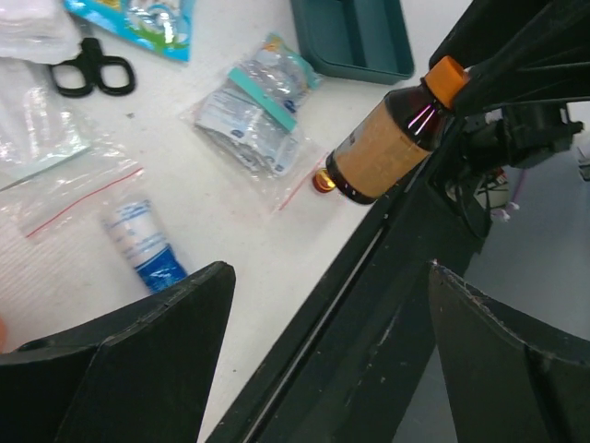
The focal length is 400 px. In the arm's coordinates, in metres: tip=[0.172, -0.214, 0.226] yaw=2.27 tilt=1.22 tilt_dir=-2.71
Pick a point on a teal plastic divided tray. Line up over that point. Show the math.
Teal plastic divided tray: pixel (350, 37)
Where the gripper would land: (183, 300)
Offset right in the image ≈ 0.158 m
Offset up in the image ≈ 0.318 m
Image right, in the arm's axes = (cos(yaw), sin(yaw)) = (cos(2.27), sin(2.27)) = (-0.644, 0.765)
Image up, in the arm's axes = (-sin(yaw), cos(yaw)) = (-0.765, -0.644)
Move = offset right · image right + offset up · image up = 0.158 · (-0.644, 0.765) + 0.318 · (-0.765, -0.644) = (-0.345, -0.084) m
New position = tip + move = (0.172, -0.214) + (-0.345, -0.084) = (-0.173, -0.298) m
Length of the move = √((-0.345)² + (-0.084)²) = 0.355 m
Already lined up (within 0.02 m)? 0.355 ≥ 0.02, so no
